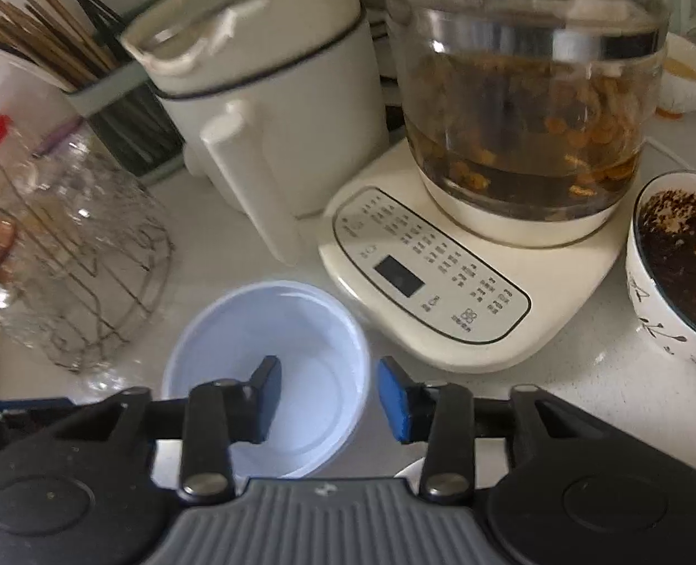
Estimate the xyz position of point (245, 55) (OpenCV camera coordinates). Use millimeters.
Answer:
(-57, -129, 202)

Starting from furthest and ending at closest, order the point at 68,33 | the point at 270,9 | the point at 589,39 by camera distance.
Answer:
the point at 68,33
the point at 270,9
the point at 589,39

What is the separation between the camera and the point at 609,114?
0.146m

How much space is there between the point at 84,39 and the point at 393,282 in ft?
1.250

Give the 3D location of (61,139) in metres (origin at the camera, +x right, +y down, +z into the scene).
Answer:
(-0.235, -0.116, 0.262)

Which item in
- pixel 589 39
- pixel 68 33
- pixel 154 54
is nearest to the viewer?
pixel 589 39

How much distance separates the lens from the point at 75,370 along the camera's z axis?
0.959ft

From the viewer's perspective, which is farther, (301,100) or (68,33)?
(68,33)

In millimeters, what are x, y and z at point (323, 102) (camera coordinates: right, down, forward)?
(-15, -116, 247)

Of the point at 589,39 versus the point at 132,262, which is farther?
the point at 132,262

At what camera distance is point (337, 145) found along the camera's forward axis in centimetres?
27.5

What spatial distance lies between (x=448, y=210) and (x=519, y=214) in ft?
0.158

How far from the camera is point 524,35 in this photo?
0.126 metres

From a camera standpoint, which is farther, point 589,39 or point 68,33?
point 68,33

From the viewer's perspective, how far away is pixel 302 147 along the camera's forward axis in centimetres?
25.9

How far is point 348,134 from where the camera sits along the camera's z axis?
0.278m

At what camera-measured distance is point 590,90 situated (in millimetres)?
137

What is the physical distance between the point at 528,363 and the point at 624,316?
7.5 centimetres

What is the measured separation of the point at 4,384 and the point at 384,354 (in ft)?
1.258

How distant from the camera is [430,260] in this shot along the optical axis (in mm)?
235

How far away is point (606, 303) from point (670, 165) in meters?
0.175

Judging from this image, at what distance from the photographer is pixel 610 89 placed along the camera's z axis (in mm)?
134

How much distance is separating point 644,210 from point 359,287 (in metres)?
0.182
